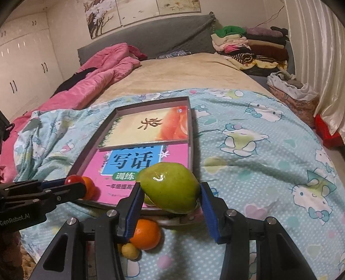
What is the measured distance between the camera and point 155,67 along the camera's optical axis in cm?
101.9

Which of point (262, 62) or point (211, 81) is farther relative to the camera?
point (262, 62)

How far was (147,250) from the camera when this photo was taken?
0.133 metres

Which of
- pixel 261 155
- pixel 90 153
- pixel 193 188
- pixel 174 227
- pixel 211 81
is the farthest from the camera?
pixel 211 81

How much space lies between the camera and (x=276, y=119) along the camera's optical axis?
0.886 ft

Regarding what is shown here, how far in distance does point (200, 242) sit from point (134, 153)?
195 millimetres

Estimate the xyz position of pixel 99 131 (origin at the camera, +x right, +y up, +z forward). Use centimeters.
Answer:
(-18.3, 2.3, 32.3)

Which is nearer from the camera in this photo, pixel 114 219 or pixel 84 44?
pixel 114 219

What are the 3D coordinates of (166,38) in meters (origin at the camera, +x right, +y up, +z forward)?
(-0.076, 1.378, 1.550)

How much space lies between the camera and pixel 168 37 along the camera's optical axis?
153.9 cm

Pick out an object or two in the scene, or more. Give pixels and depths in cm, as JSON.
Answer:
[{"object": "small yellow fruit", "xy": [130, 251], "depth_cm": 12.4}, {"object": "pink quilt", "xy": [100, 76], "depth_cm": 76.3}]

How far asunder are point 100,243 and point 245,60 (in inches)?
62.78

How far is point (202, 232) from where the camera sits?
137 millimetres

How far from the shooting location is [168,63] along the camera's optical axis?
1074 mm

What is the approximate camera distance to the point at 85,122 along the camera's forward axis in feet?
1.390

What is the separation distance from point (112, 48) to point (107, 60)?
20.3cm

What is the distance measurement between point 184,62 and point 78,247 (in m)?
1.183

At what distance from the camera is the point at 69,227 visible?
0.168 ft
